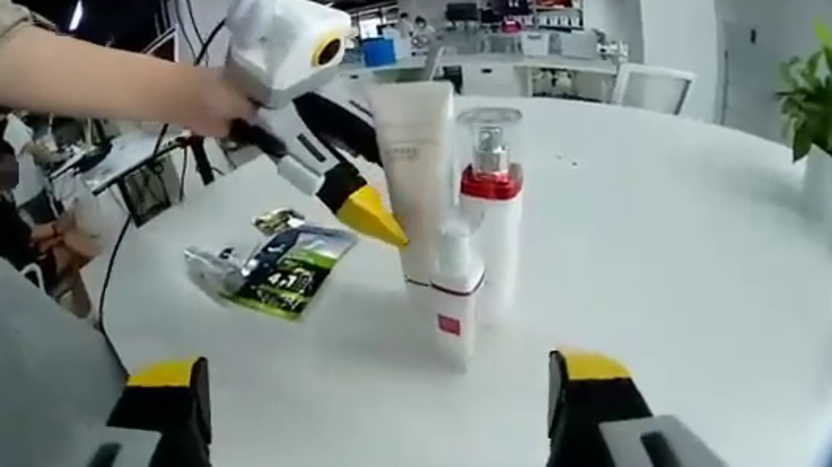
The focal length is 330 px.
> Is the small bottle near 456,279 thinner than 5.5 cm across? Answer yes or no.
Yes.
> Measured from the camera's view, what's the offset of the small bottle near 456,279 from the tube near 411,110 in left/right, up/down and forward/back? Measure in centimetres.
right 2.3, down 10.2, back 2.7
